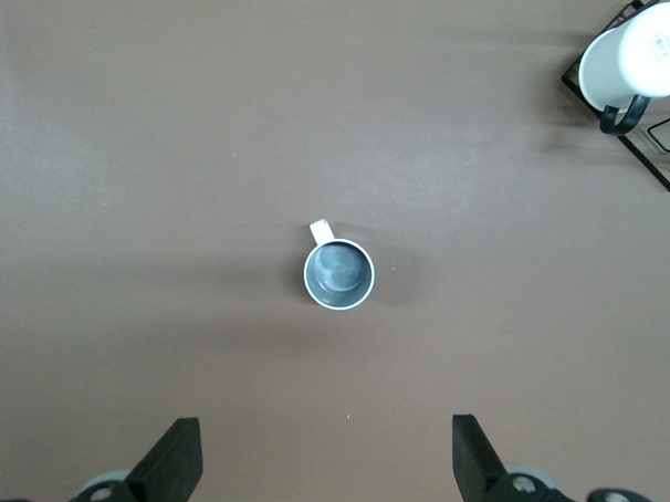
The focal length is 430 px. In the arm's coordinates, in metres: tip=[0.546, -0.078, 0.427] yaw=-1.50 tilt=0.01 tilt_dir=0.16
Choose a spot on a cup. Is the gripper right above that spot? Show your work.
Cup: pixel (339, 275)
Spot straight below the gripper: (346, 278)
Error right in the image ≈ -0.009 m
Error up in the image ≈ 0.004 m
Image right, in the arm's axes = (cos(yaw), sin(yaw)) = (cos(-1.50), sin(-1.50)) = (0.071, -0.997)
Image up, in the arm's axes = (-sin(yaw), cos(yaw)) = (0.997, 0.071)
Move = error right × image right + error up × image up = -0.009 × (0.071, -0.997) + 0.004 × (0.997, 0.071) = (0.003, 0.009) m
New position = tip + move = (0.546, -0.078) + (0.003, 0.009) = (0.549, -0.069) m
Distance to move = √(0.003² + 0.009²) = 0.009 m
Lined up (within 0.02 m)? 0.009 < 0.02, so yes
